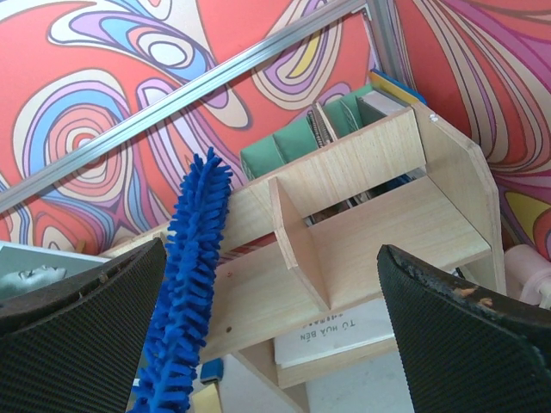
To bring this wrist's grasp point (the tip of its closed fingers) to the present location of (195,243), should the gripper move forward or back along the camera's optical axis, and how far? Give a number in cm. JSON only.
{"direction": "forward", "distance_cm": 21.2}

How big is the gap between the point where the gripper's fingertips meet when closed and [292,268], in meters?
0.195

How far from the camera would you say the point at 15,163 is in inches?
27.28

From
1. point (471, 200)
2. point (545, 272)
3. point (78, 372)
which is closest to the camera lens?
point (78, 372)

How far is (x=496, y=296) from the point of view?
8.9 cm

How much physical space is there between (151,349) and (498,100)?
1.616ft

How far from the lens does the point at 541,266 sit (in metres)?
0.499

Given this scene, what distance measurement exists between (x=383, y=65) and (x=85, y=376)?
719mm

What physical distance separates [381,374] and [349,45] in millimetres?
600

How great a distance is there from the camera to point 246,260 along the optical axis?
1.683 ft

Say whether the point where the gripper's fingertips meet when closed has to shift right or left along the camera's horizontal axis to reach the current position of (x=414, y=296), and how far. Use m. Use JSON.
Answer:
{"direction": "right", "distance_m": 0.048}

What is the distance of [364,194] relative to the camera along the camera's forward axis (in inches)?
21.95

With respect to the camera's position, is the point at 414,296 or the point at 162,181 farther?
the point at 162,181

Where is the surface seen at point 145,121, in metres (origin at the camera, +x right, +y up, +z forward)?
(-0.246, 0.168, 0.645)

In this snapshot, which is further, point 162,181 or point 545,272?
point 162,181

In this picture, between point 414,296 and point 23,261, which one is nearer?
point 414,296

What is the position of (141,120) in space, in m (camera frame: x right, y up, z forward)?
(-0.251, 0.171, 0.641)

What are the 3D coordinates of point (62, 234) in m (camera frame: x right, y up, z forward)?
(-0.500, -0.057, 0.797)

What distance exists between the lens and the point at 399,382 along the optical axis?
53.2 centimetres

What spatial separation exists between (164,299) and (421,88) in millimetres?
566

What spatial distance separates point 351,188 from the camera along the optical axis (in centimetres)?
45.8

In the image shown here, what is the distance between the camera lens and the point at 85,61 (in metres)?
0.619

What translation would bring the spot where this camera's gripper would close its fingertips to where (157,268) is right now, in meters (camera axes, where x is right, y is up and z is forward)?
(-0.047, -0.007, -0.009)

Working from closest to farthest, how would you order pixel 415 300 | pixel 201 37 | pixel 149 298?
pixel 415 300 < pixel 149 298 < pixel 201 37

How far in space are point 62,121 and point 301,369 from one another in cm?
63.8

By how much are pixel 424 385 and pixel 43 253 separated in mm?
479

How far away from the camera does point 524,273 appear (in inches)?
20.02
